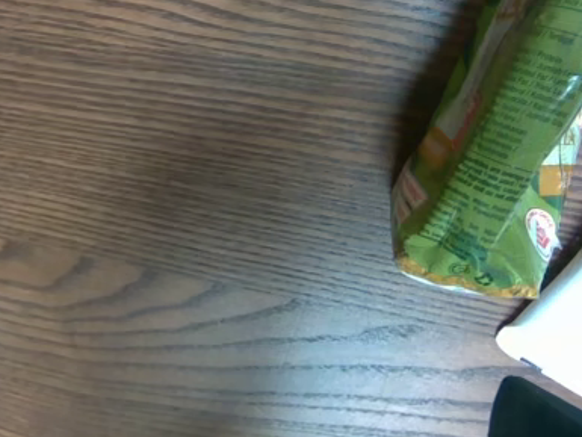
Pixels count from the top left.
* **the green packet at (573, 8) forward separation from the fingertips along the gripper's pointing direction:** 4 cm.
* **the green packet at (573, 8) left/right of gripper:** Right.
